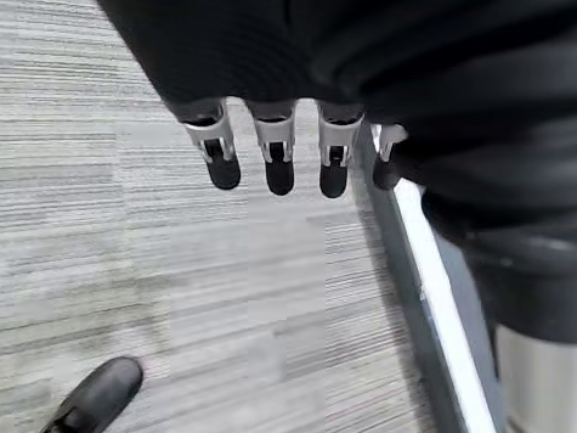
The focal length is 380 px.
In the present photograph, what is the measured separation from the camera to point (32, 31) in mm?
660

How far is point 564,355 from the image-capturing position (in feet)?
0.176

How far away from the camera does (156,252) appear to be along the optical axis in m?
0.632

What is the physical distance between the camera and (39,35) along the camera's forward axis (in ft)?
2.173

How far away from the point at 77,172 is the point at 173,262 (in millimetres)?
199

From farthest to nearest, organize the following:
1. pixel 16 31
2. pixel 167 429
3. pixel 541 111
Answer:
1. pixel 16 31
2. pixel 167 429
3. pixel 541 111

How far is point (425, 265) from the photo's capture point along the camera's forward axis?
0.611 m

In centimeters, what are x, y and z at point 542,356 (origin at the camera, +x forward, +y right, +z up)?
(5.6, 4.1, -2.3)

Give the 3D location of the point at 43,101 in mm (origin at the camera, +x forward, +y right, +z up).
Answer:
(638, -378, 177)

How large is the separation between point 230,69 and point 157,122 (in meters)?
0.652

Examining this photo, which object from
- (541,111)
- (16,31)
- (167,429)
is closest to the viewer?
(541,111)

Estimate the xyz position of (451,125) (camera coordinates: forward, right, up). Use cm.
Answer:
(5.9, 2.6, 1.5)

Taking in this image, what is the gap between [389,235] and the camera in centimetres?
74.5

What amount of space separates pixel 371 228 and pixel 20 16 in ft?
2.291

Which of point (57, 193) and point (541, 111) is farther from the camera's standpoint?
point (57, 193)

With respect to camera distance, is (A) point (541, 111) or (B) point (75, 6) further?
(B) point (75, 6)

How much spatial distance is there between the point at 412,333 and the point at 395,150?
74.5 cm

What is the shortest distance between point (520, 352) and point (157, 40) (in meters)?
0.087

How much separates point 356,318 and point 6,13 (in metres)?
0.774

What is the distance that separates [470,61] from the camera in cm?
5.1

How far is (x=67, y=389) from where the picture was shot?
552 mm

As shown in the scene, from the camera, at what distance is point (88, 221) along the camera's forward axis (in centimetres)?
61.5

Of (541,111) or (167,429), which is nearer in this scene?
(541,111)
